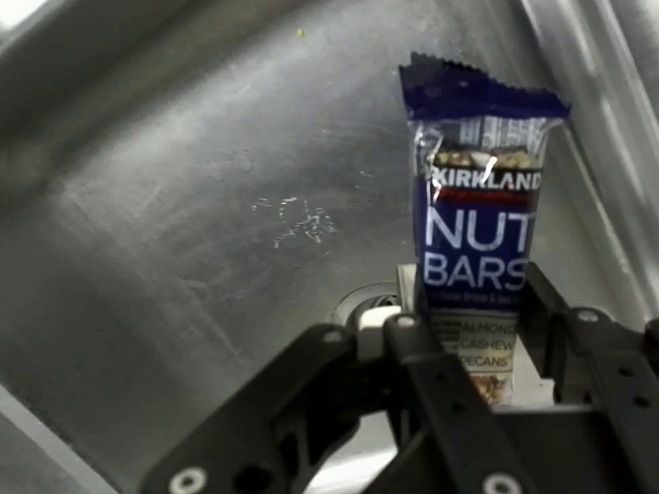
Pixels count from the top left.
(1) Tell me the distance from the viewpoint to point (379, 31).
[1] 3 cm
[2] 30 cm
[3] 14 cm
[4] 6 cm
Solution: [2] 30 cm
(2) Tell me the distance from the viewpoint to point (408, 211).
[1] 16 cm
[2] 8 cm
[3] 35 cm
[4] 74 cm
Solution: [3] 35 cm
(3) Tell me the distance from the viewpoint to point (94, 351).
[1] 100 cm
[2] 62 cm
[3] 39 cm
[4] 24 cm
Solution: [3] 39 cm
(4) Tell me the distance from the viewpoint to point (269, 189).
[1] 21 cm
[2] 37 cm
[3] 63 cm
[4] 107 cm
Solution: [2] 37 cm
